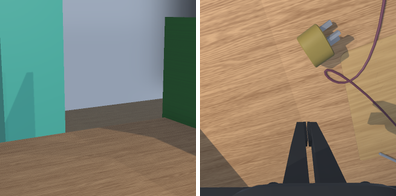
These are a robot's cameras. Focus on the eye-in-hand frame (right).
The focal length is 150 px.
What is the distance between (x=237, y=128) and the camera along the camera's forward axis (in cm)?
28.0

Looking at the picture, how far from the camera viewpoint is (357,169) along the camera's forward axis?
38.0cm

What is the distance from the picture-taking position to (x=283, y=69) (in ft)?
0.752

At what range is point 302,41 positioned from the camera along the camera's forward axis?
0.590 feet

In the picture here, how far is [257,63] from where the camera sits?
0.220 metres

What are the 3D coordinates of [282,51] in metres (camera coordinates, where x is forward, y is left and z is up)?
(0.215, 0.022, 0.066)

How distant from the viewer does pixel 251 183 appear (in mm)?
373

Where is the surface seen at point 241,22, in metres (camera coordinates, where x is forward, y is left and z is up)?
(0.192, 0.071, 0.095)

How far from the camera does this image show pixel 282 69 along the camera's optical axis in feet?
0.751

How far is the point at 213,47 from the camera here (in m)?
0.204

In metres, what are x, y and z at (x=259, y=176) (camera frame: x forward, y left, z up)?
(0.360, 0.092, -0.184)

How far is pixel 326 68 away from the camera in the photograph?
23.4cm
